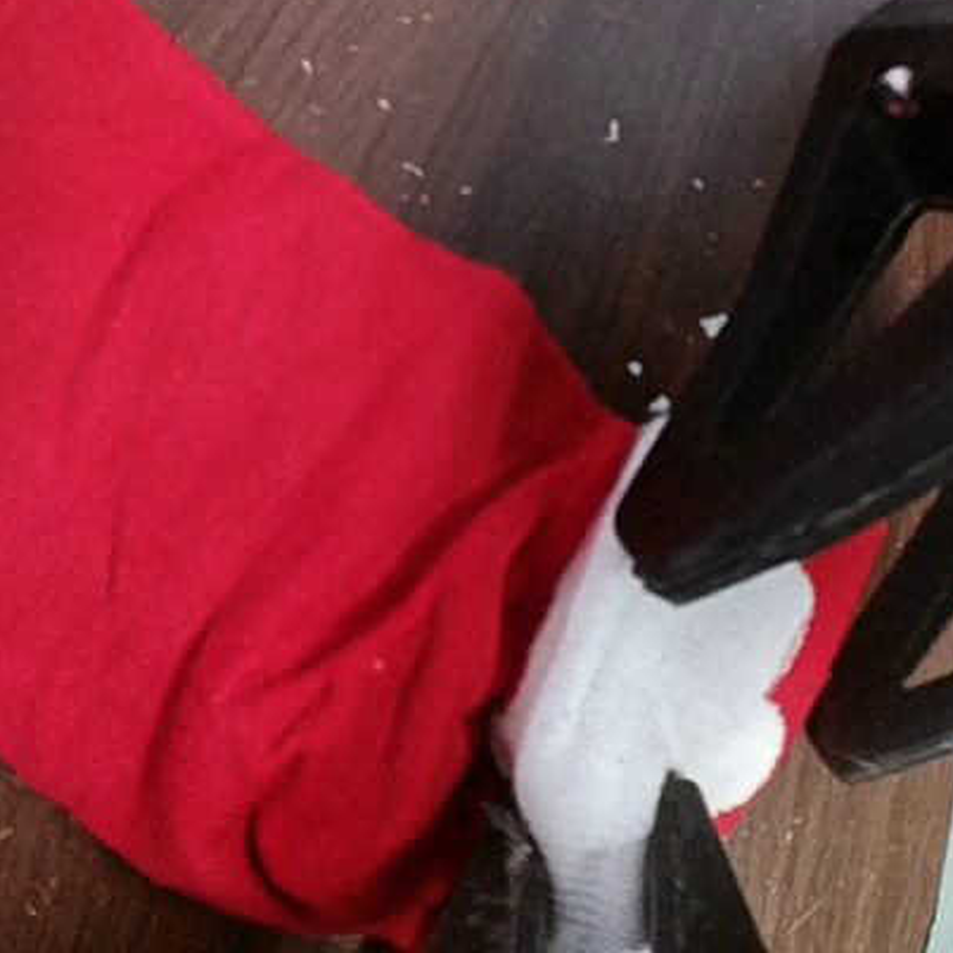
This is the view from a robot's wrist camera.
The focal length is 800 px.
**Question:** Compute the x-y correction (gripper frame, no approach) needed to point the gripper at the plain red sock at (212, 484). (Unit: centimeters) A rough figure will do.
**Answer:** Left: 5 cm, up: 4 cm.

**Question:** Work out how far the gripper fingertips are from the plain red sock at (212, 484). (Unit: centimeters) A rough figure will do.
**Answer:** 6 cm.

